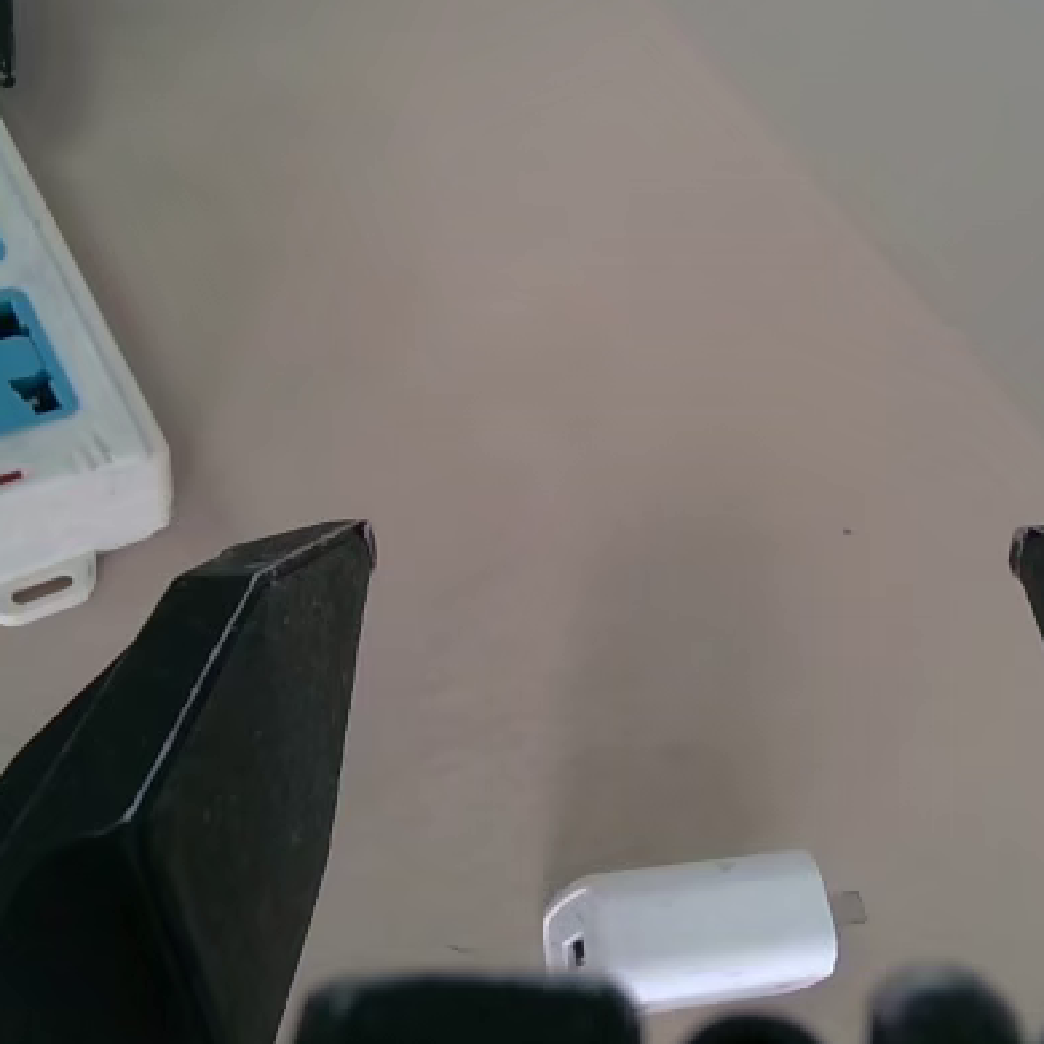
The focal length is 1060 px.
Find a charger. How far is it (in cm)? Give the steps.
Location: (689, 927)
Edge pixels: (696, 864), (713, 1004)
Apparent span = sqrt((713 - 696)**2 + (1004 - 864)**2) = 141 px
True span ~ 2.6 cm
Depth = focal length * true span / apparent span = 1060 * 2.6 / 141 = 19.5 cm
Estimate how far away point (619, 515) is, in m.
0.276
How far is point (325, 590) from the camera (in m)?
0.090
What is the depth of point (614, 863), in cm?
22.8
